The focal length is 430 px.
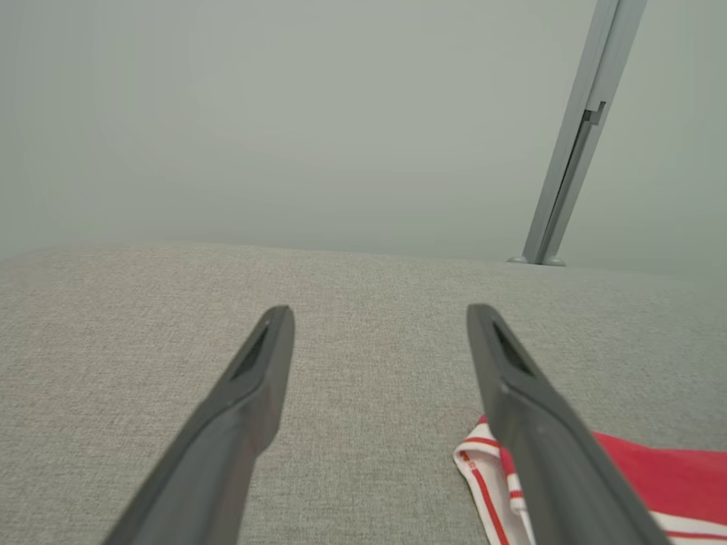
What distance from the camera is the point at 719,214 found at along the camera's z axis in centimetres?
70.9

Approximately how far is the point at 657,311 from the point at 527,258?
15.82 inches

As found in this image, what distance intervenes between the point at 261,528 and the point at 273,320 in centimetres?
13.4

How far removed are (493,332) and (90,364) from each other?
0.265 meters

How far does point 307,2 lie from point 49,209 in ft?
1.702

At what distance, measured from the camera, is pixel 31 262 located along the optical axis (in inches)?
15.49

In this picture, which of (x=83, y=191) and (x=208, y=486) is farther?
(x=83, y=191)

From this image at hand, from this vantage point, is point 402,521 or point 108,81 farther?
point 108,81

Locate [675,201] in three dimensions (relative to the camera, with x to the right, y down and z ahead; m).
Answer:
(0.534, -0.123, 0.701)

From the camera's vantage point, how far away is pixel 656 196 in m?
0.698

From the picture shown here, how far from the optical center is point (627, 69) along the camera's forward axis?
61.0cm

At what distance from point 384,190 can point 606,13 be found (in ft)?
1.305

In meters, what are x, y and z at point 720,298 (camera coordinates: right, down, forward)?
(0.360, 0.026, 0.404)

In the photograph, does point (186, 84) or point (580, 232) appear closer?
point (186, 84)

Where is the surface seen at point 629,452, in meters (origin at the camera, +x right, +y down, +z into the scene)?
(0.144, 0.097, 0.218)

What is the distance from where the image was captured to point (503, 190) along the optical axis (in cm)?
69.6

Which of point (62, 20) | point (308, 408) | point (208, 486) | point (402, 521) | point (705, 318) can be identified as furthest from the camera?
point (62, 20)

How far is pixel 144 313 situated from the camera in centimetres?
31.8

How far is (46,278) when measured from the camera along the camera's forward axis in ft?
1.195

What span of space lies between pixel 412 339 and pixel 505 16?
507 mm

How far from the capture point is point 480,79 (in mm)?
616

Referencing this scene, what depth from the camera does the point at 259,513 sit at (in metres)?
0.190

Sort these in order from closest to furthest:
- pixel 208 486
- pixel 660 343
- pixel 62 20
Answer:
pixel 208 486 → pixel 660 343 → pixel 62 20
